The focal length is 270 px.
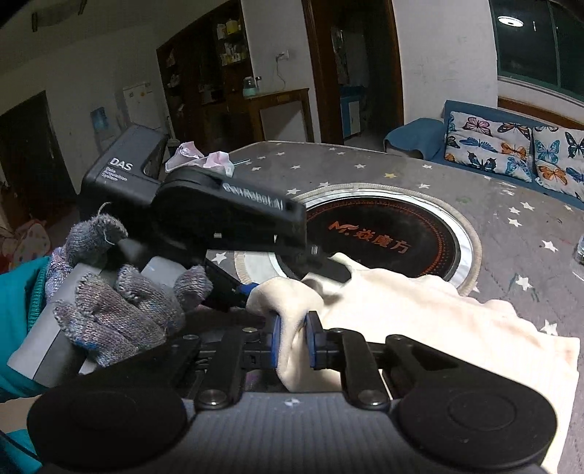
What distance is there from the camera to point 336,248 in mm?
332

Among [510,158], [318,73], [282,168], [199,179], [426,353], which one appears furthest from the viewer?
[318,73]

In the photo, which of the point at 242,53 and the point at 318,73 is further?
the point at 242,53

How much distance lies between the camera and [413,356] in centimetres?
7.6

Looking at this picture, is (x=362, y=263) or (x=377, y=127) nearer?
(x=362, y=263)

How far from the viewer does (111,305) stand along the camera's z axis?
0.112 metres

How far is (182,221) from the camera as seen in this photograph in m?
0.145

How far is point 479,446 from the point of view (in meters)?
0.032

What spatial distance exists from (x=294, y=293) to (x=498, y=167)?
1708mm

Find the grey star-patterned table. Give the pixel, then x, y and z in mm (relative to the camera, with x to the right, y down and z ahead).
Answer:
(365,164), at (159, -189, 550)

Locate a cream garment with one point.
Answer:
(420, 310)

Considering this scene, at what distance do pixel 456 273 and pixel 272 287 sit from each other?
0.729 ft

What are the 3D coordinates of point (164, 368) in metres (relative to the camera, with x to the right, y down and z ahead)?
(-0.035, 0.032, 0.064)

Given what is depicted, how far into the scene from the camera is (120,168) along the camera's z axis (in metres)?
0.136

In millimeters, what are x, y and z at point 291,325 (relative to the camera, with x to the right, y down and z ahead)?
(0, 37, 136)

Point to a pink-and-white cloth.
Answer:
[204,159]

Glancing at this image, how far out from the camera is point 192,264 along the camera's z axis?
6.35 inches

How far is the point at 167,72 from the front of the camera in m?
3.449

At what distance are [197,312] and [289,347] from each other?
0.164 m

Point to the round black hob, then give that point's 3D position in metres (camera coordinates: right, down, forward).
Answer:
[383,233], at (0.121, -0.024, 0.342)

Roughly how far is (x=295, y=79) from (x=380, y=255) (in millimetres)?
2646
